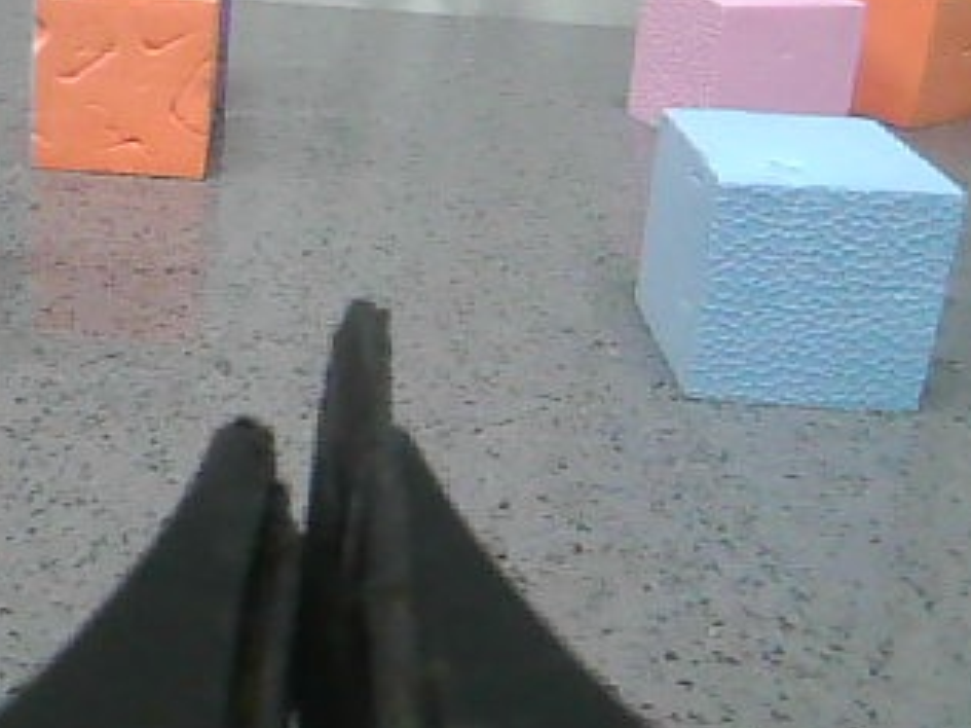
Quick one: depth of the blue block near column 803, row 232?
A. 36.7 centimetres
B. 16.7 centimetres
A. 36.7 centimetres
Can the hand, opened 18 centimetres, get around the blue block near column 803, row 232?
A. Yes
B. No
A. Yes
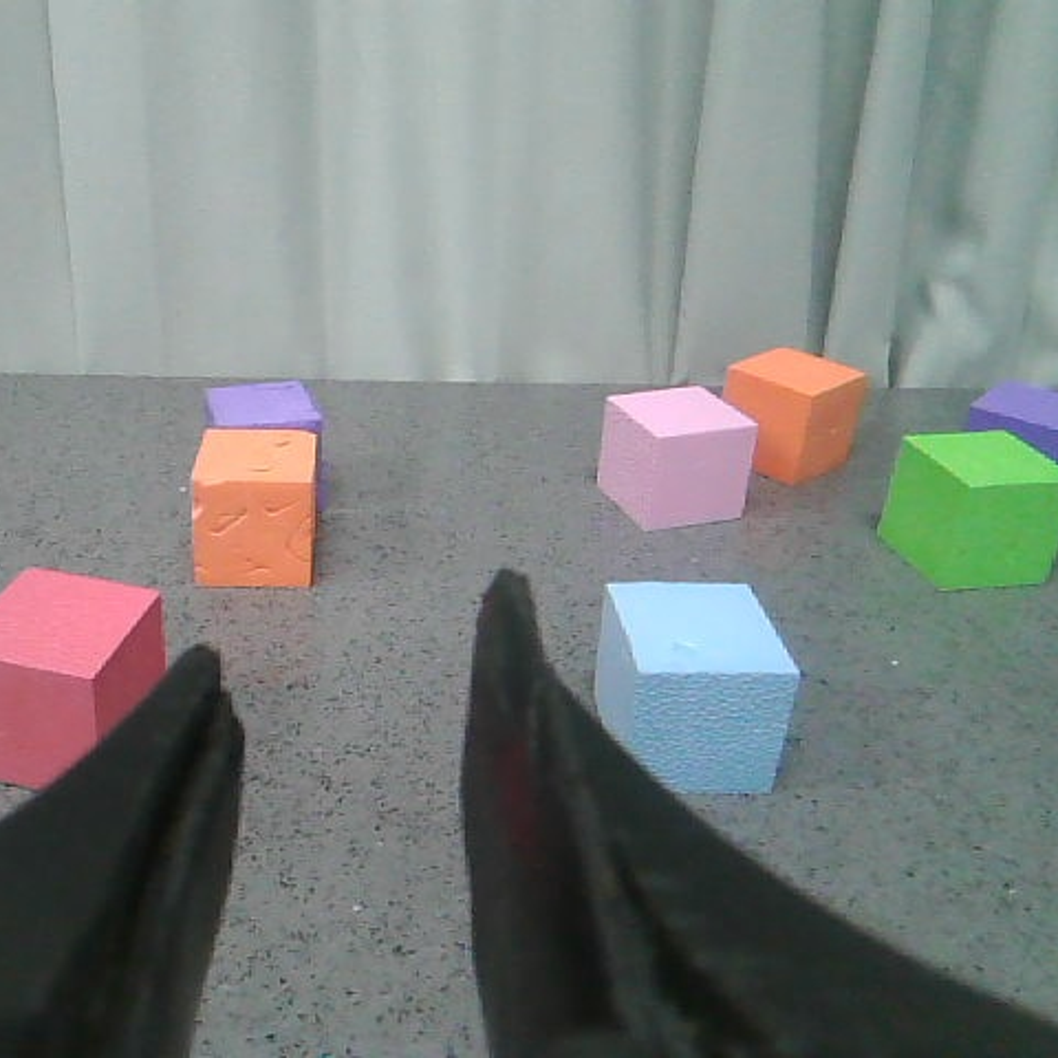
Quick one: depth of the blue block near column 695, row 673?
A. 70.6 centimetres
B. 23.0 centimetres
C. 40.3 centimetres
D. 13.1 centimetres
C. 40.3 centimetres
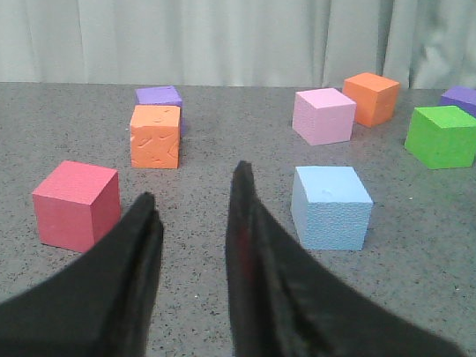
Quick one: depth of the blue block near column 331, row 203?
A. 67.3 centimetres
B. 40.4 centimetres
B. 40.4 centimetres
